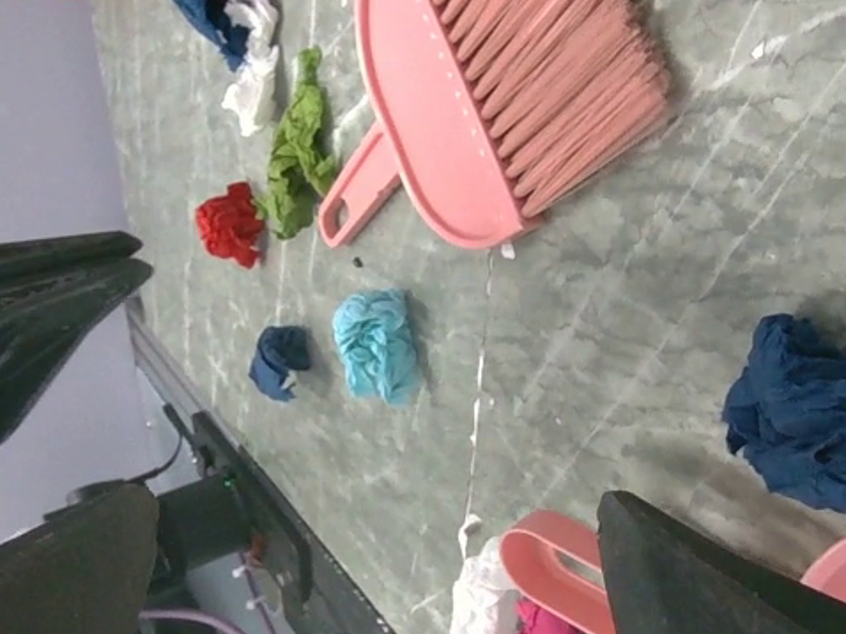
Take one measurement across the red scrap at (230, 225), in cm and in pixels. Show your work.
Real size ≈ 4.2 cm
Opposite edges: (219, 196), (246, 267)
Size in pixels = √((246 − 219)² + (267 − 196)²) = 76 px
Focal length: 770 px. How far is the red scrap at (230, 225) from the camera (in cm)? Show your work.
Distance from the camera = focal length × real size ÷ size in pixels = 770 × 4.2 ÷ 76 = 42.6 cm
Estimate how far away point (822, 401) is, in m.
0.15
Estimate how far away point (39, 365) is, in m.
0.23
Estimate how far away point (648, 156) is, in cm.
20.3
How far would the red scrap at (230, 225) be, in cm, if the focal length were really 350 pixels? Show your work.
Distance from the camera = focal length × real size ÷ size in pixels = 350 × 4.2 ÷ 76 = 19.3 cm
